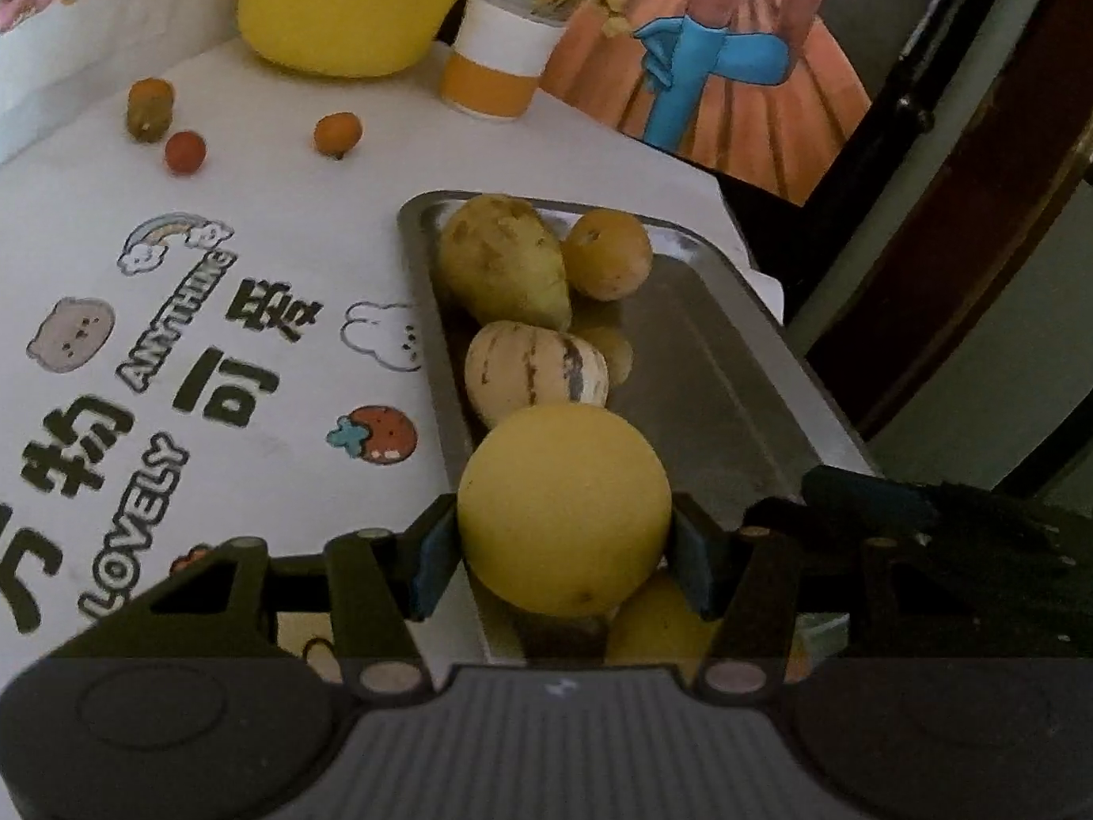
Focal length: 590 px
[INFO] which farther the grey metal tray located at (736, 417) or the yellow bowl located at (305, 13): the yellow bowl
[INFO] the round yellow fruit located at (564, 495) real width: 5 cm
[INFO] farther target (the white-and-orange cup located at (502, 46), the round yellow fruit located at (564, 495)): the white-and-orange cup
